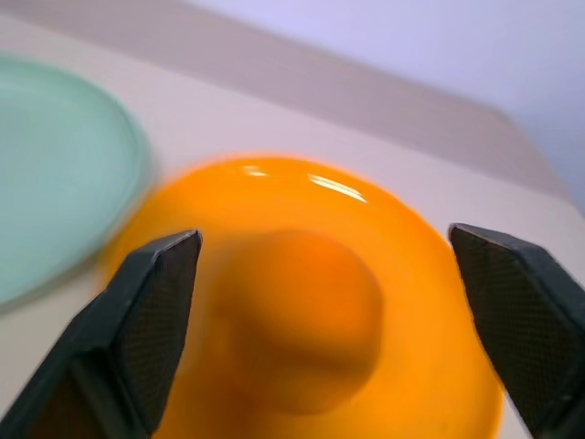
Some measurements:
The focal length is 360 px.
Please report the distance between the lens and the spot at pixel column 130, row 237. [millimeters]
174 mm
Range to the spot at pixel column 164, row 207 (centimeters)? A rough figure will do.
20 cm
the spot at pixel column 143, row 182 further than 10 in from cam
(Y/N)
N
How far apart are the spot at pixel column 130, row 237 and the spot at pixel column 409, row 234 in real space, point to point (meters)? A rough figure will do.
0.17 m
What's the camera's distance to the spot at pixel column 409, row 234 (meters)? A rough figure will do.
0.24 m
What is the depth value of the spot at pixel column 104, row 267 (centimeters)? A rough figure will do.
17 cm
